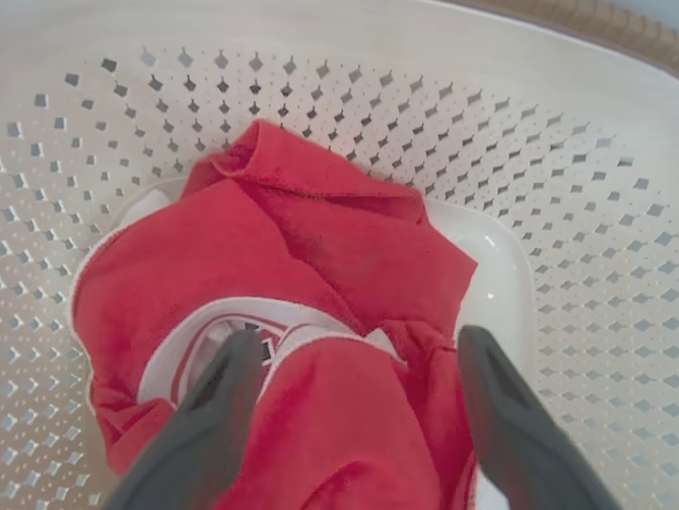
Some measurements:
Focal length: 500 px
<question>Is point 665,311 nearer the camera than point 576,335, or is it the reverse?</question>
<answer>Point 665,311</answer>
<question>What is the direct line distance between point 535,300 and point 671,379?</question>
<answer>~6.9 cm</answer>
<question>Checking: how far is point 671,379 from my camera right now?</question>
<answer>~16.1 cm</answer>
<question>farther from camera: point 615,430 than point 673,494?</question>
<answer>Yes</answer>
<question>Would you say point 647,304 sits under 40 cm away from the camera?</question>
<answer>Yes</answer>
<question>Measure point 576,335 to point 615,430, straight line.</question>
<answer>~4.1 cm</answer>
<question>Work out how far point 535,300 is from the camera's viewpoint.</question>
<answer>~22.2 cm</answer>
